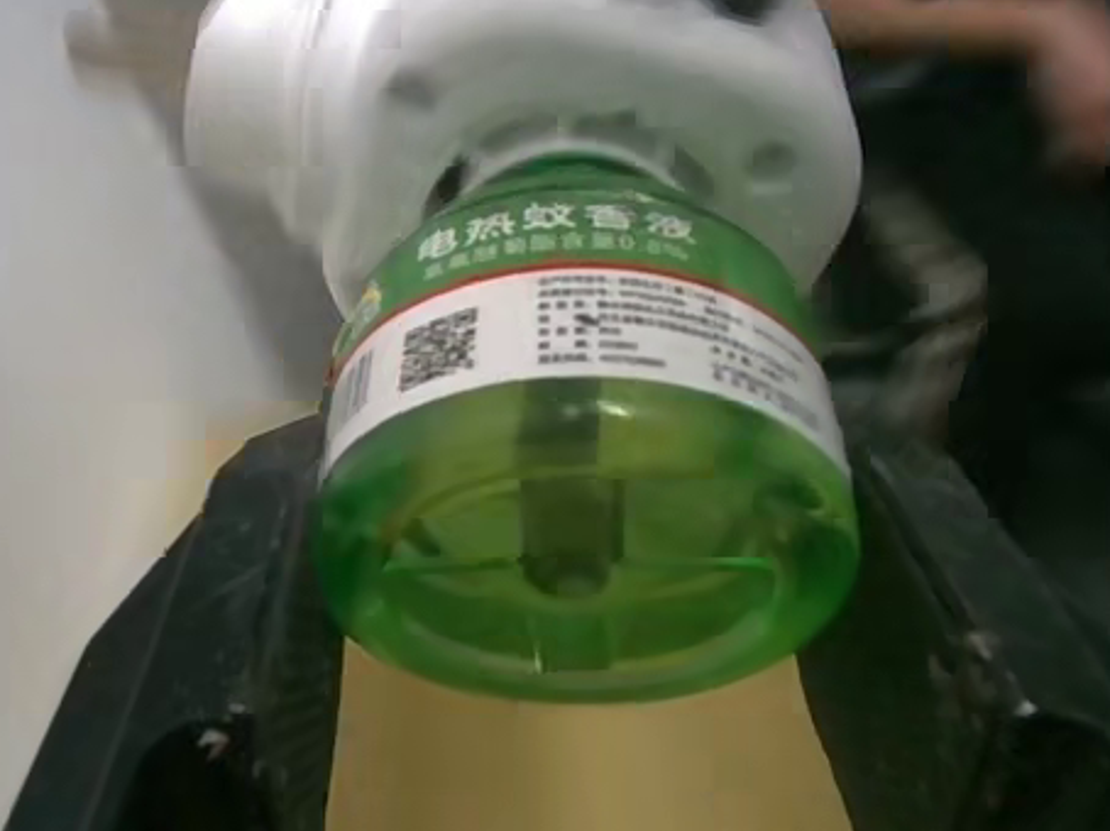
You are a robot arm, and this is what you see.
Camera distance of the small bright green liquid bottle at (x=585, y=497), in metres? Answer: 0.07
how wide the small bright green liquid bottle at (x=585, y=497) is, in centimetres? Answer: 4
